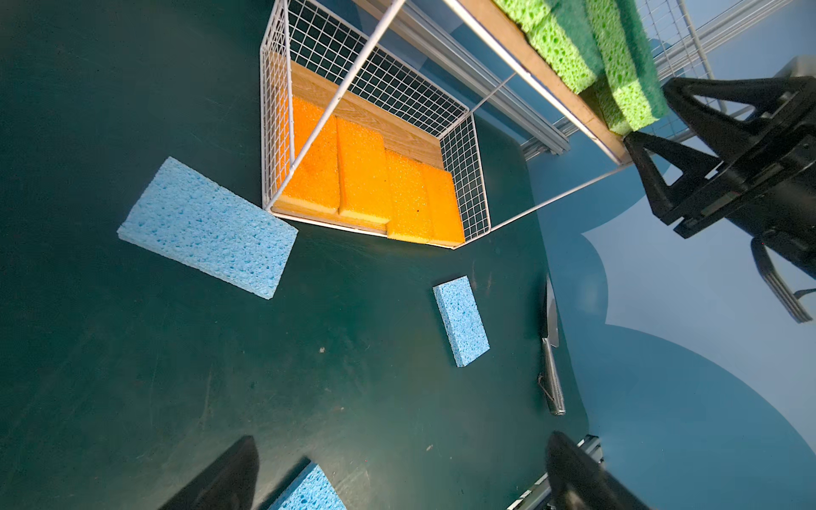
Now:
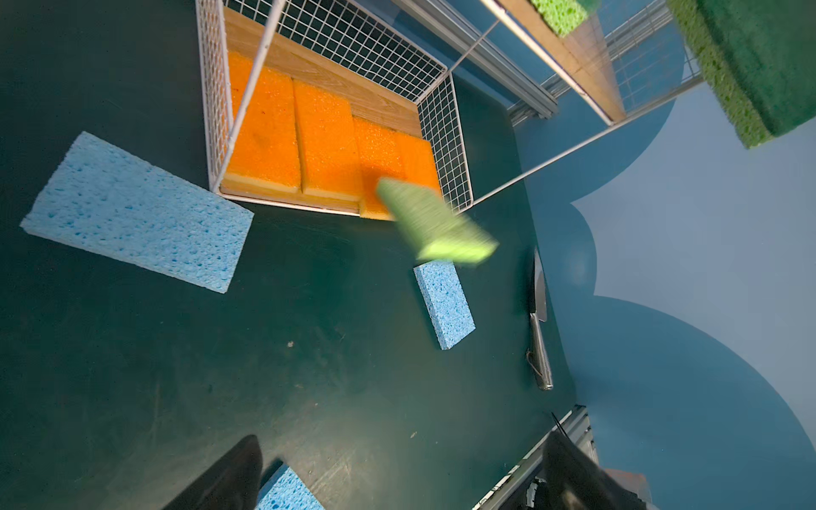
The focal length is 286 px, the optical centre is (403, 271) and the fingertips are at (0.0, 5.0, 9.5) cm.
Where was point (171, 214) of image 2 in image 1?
[231, 228]
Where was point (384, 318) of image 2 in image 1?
[405, 332]
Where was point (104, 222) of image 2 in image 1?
[180, 232]
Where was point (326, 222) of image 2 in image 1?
[357, 241]
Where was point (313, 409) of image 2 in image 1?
[339, 413]
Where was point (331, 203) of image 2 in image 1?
[363, 224]
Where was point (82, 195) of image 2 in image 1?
[164, 209]
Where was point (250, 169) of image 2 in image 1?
[299, 192]
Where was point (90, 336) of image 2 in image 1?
[159, 329]
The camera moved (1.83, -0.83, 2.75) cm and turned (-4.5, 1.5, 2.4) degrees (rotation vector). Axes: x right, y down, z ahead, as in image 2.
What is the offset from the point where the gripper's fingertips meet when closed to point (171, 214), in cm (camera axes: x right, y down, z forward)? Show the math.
In image 1: (231, 228)
Lens distortion: small
Corrected for the turn = (231, 228) rotated by (4.5, -1.5, -2.4) degrees = (216, 211)
Shift in x = 216 − 171 = 45 px
Pixels from centre = 216 − 403 = -187 px
Depth = (focal length × move right − pixels from centre × move ahead) / shift = (286 × 1.83 − (-187) × 2.75) / 45 = (523.38 − (-514.25)) / 45 = 1037.63 / 45 = 23.1 cm
Right of the camera ≈ -18.8 cm
Down from the camera ≈ -4.4 cm
Offset = (right, down, depth) − fingertips = (-18.8, -4.4, 23.1) − (0.0, 5.0, 9.5) = (-18.8, -9.4, 13.6) cm
Between the fingers? no
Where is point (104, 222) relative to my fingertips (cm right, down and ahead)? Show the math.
In image 1: (180, 232)
Lens distortion: small
Corrected for the turn = (180, 232) rotated by (4.5, -1.5, -2.4) degrees = (163, 218)
Shift in x = 163 − 104 = 59 px
Pixels from centre = 163 − 403 = -240 px
Depth = (focal length × move right − pixels from centre × move ahead) / shift = (286 × 1.83 − (-240) × 2.75) / 59 = (523.38 − (-660)) / 59 = 1183.38 / 59 = 20.1 cm
Right of the camera = (x − centre x) × depth / focal length = (104 − 403) × 20.1 / 286 = -21.0 cm
Down from the camera = (y − centre y) × depth / focal length = (222 − 271) × 20.1 / 286 = -3.4 cm
Offset = (right, down, depth) − fingertips = (-21.0, -3.4, 20.1) − (0.0, 5.0, 9.5) = (-21.0, -8.4, 10.6) cm
Between the fingers? no
